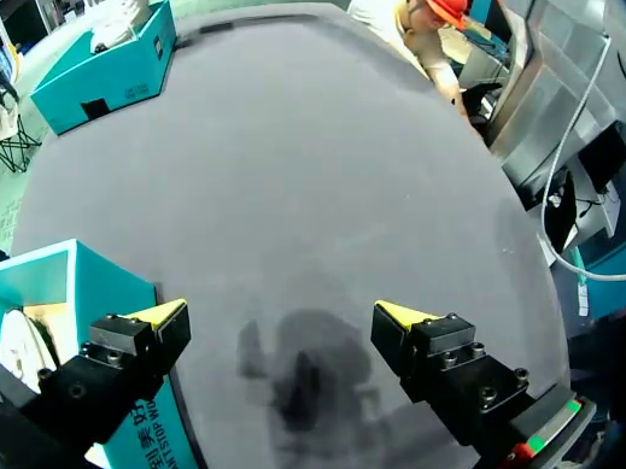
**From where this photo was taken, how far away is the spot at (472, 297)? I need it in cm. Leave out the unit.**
28.9

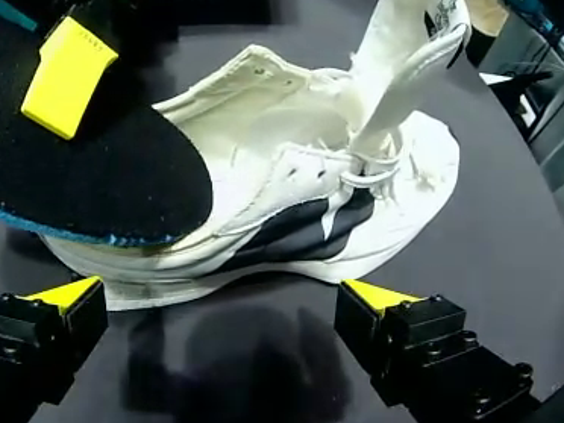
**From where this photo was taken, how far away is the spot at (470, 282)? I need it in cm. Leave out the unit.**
23.1

